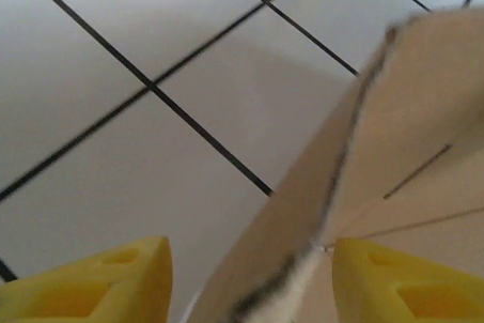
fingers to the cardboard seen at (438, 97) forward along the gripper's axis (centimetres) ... 1.3
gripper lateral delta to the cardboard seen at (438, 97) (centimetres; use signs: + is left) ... -4.0
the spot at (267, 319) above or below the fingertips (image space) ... below
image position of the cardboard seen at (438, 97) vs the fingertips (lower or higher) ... higher
